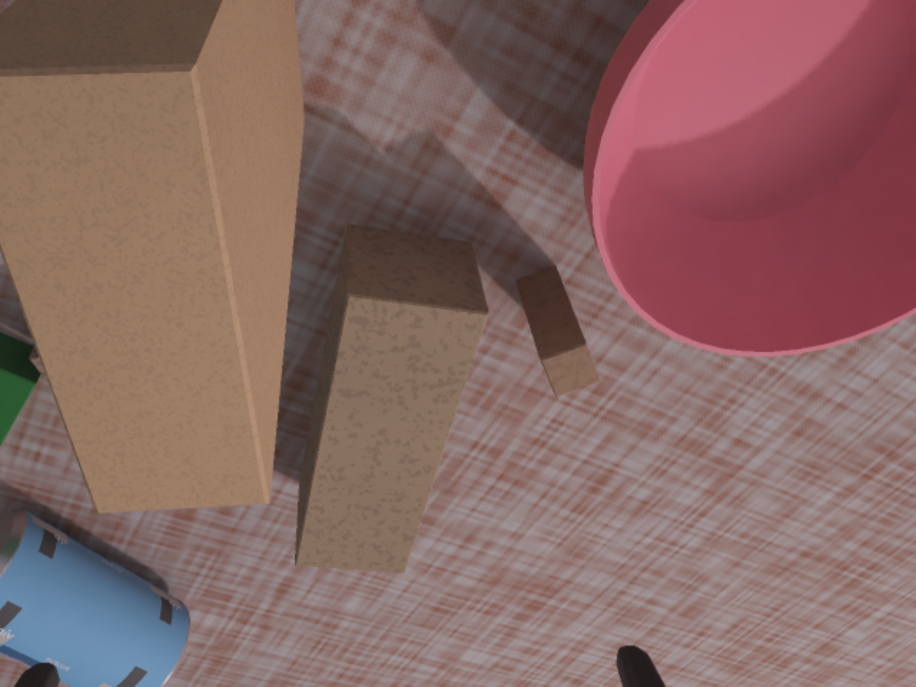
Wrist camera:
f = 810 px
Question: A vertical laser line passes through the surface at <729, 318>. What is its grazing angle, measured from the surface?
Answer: 13°

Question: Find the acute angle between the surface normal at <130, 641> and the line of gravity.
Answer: 54°

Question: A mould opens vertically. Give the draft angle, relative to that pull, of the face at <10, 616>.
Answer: 63°

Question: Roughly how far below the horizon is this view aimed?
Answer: 52°

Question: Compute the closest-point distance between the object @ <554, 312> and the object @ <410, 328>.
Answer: 25 mm

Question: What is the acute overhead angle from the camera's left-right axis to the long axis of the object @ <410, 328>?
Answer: 76°

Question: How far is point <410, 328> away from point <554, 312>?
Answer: 68 mm

